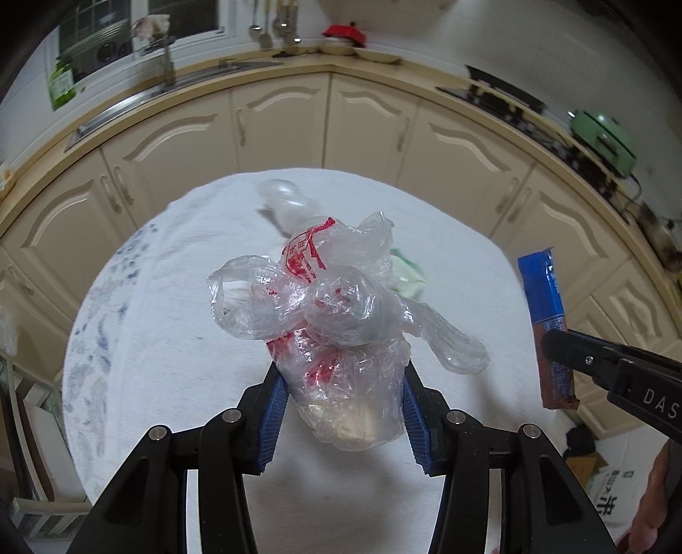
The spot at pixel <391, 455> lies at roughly 18.5cm from the camera.
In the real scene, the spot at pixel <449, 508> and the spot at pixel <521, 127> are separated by 90.7cm, point to point.
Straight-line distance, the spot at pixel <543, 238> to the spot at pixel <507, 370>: 62.7cm.
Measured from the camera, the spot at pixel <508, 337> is 24.4cm away.
